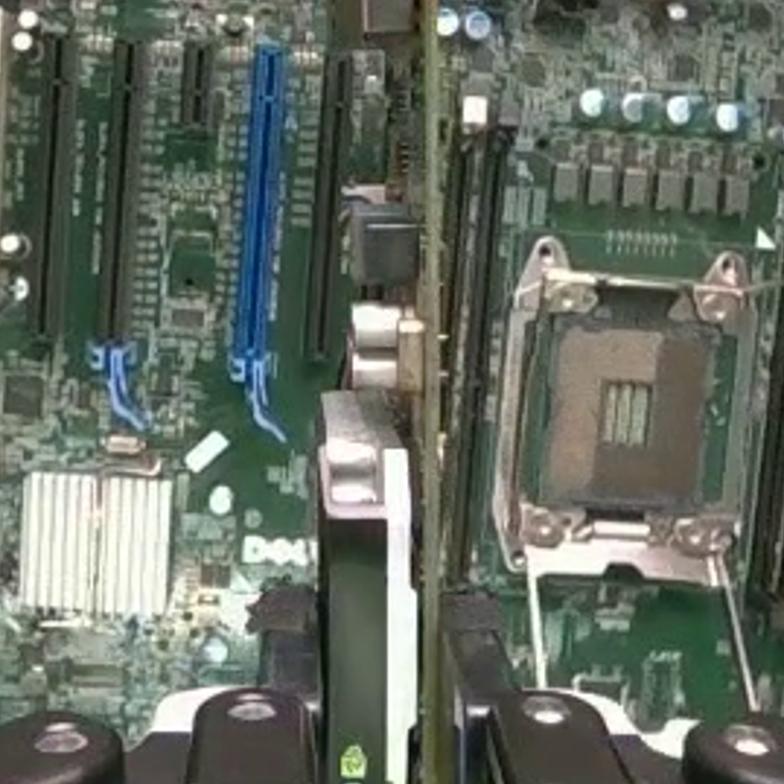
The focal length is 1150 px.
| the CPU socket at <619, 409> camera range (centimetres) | 35 |
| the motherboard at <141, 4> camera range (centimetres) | 34 |
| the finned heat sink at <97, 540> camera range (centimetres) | 35 |
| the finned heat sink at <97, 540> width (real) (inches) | 2 |
